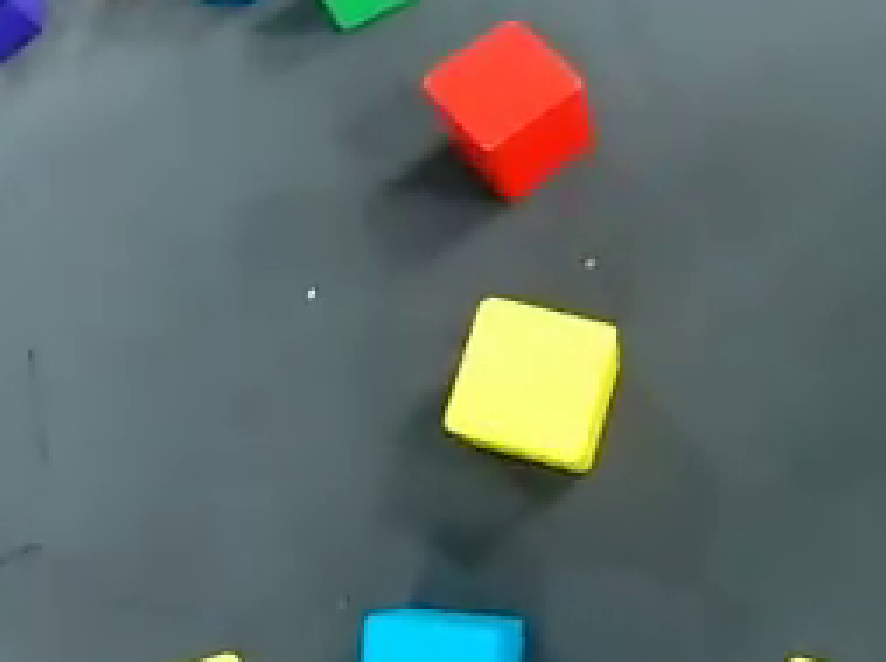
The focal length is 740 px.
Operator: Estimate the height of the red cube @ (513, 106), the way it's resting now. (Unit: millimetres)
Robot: It stands 29 millimeters high.
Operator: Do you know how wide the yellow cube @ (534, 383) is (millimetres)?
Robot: Something like 32 millimeters.
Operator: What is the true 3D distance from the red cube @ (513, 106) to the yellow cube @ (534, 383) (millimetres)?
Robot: Around 69 millimeters, point to point.
